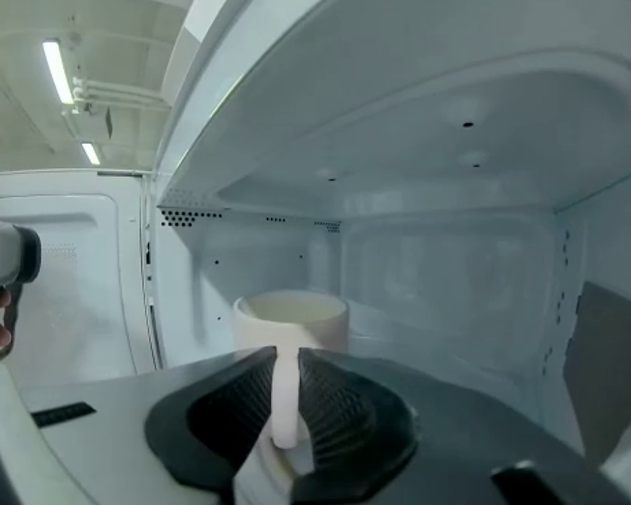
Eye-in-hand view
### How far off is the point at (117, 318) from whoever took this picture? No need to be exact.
13 cm.

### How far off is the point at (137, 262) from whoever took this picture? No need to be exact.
14 cm.

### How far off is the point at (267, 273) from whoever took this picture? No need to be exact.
26 cm.

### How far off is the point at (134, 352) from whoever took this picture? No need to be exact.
14 cm.

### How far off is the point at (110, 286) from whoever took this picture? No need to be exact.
13 cm.

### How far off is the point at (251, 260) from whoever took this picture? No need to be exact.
24 cm.

